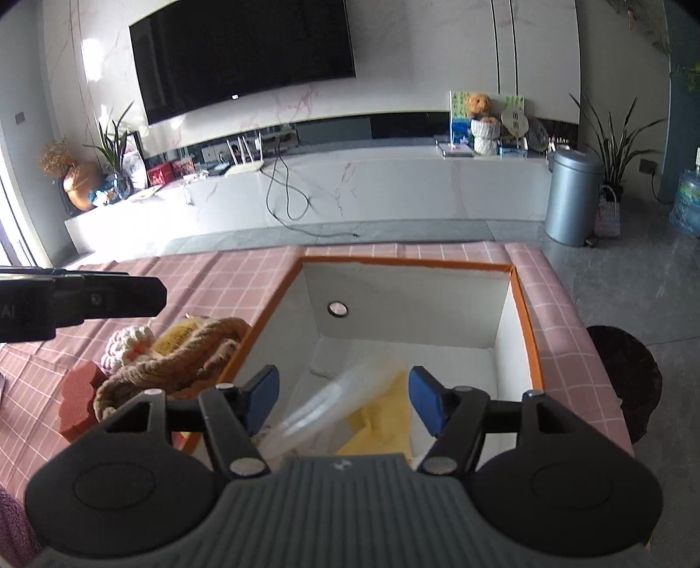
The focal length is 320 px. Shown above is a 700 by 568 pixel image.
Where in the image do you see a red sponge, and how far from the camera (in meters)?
(78, 404), 0.288 meters

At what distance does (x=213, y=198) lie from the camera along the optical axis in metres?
1.543

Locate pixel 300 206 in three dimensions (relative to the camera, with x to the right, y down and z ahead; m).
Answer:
(-0.211, -0.420, 1.527)

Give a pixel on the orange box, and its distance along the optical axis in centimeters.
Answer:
(528, 334), 21.4 centimeters

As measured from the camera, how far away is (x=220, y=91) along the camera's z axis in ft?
4.334

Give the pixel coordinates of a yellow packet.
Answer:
[177,338]

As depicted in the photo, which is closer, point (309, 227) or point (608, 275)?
point (608, 275)

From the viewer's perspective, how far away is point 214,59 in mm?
1209

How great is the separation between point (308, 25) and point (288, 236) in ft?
3.382

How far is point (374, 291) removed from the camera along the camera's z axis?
327mm

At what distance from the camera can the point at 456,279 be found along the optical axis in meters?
0.294

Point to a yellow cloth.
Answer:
(378, 419)

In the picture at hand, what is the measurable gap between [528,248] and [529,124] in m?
1.242

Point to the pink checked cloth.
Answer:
(210, 271)

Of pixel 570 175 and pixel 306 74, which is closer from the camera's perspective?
pixel 570 175

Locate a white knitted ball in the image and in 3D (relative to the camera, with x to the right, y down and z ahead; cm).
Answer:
[129,343], at (-27.9, 6.3, 35.6)

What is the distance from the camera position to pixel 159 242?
1.745 m

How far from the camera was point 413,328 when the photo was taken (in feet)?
1.141

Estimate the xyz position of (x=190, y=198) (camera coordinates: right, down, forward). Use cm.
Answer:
(-82.2, -51.0, 155.4)

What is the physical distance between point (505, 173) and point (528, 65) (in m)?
0.621

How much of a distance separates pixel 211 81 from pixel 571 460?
1.804 meters

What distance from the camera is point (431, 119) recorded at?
1414mm

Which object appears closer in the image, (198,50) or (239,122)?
(198,50)
